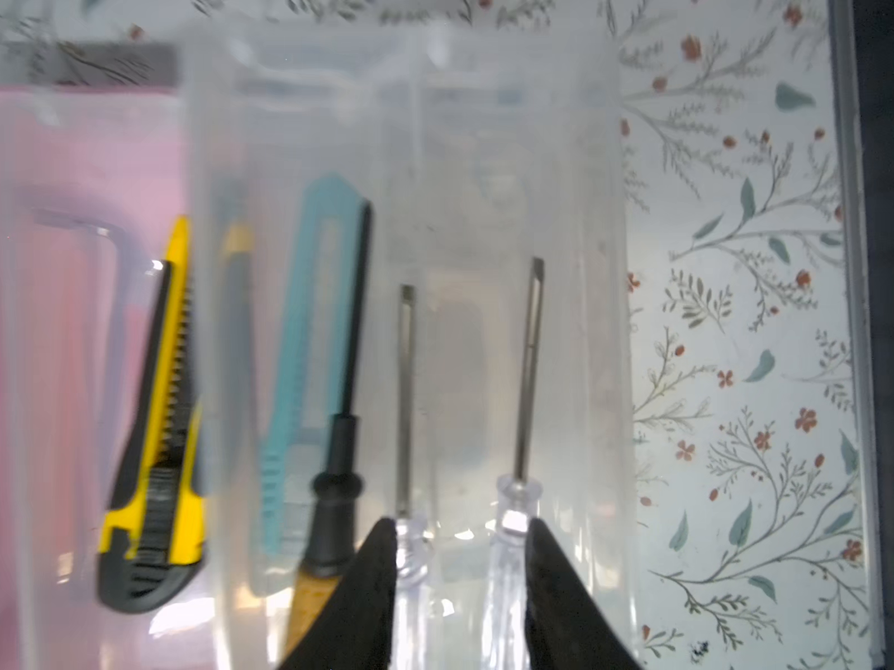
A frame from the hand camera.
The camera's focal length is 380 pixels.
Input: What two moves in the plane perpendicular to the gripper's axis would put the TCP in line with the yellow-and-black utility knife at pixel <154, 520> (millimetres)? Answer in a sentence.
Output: The gripper should go 112 mm to the left and 35 mm down.
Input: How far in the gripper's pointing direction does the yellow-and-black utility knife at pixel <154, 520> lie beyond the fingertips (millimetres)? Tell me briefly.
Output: It's 33 mm.
